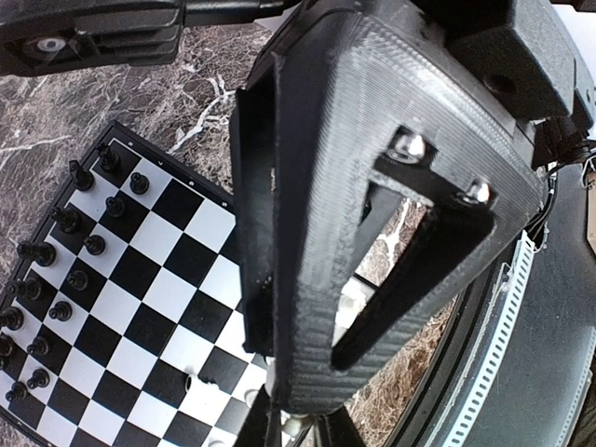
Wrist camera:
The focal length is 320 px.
> How far away does point (x=477, y=332) sit from the point where this was shot?
[1] 16cm [2] 33cm [3] 66cm
2
> Which one is deeper in the image, point (x=83, y=344) or point (x=564, y=275)?
[1] point (x=83, y=344) [2] point (x=564, y=275)
2
> If I'm looking through this camera, how far away is point (x=409, y=412)?
[1] 29cm [2] 58cm
1
> In this picture, how far from the camera is point (x=440, y=261)?
[1] 4cm [2] 7cm
2
